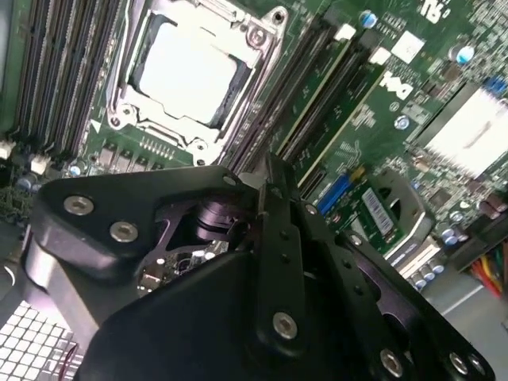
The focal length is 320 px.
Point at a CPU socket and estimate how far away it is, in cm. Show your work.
Location: (194, 61)
Opposite edges: (117, 56), (259, 91)
Span in pixels = sqrt((259 - 117)^2 + (91 - 56)^2) = 146 px
Actual span: about 7.8 cm
Depth = focal length * actual span / span in pixels = 320 * 7.8 / 146 = 17.1 cm
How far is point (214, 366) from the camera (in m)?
0.057
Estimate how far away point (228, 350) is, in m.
0.061
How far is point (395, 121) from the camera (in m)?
0.185
